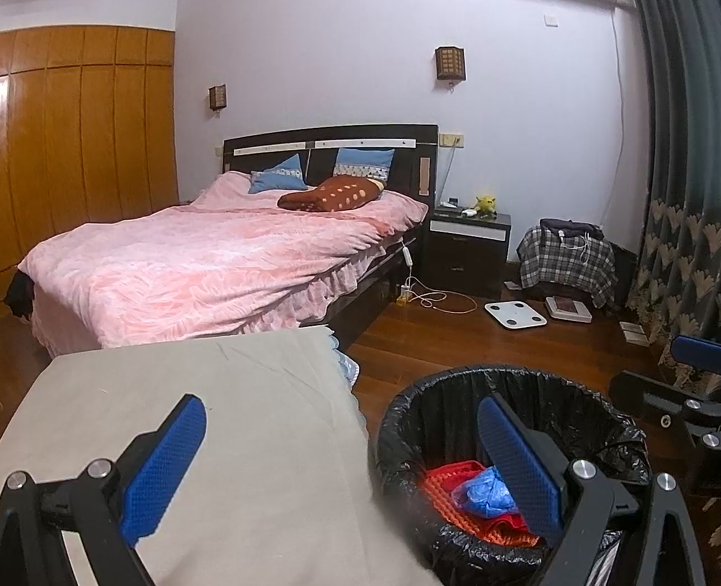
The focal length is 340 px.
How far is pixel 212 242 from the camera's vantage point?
1.18 m

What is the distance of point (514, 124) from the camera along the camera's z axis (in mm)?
1871

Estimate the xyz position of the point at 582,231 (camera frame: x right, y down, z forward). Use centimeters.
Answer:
(134.4, -38.3, 172.7)

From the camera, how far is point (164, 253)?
0.99 m

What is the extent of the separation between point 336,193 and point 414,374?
104.2cm

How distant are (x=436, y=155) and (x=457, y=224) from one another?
57.6 centimetres

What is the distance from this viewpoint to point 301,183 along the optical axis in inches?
93.67

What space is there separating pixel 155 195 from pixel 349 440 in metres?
3.70

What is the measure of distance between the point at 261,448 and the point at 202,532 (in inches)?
5.03

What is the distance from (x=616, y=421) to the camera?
0.33 metres

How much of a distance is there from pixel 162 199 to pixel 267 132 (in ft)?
4.95

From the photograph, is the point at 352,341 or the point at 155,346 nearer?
the point at 155,346

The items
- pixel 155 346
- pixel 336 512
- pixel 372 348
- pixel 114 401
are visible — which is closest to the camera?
pixel 336 512

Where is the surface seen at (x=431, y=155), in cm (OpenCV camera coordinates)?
(48.2, -91.6, 213.2)

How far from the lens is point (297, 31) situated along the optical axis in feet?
7.19

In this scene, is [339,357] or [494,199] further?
[494,199]

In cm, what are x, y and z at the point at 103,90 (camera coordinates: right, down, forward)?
(-240.2, -198.0, 213.1)

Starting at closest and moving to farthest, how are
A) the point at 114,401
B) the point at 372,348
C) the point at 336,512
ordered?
the point at 336,512
the point at 114,401
the point at 372,348

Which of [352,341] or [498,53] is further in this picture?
[498,53]

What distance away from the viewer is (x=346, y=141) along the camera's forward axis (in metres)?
2.33

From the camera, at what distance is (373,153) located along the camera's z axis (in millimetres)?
2208

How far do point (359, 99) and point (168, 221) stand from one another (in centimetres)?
158.4

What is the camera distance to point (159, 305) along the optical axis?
71.0 centimetres
